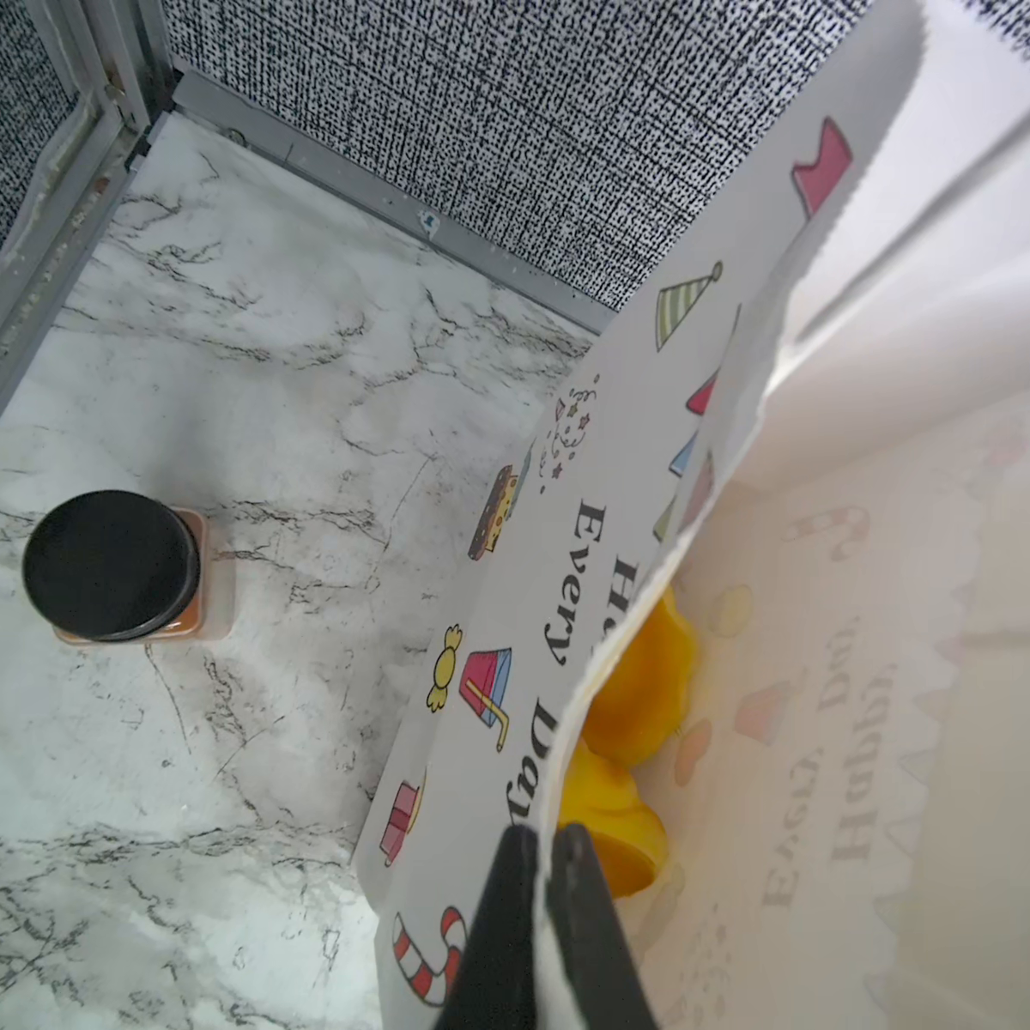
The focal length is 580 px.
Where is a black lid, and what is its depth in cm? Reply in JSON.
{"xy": [112, 563], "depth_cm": 17.1}
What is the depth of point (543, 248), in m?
0.374
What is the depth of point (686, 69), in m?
0.274
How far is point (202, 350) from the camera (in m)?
0.288
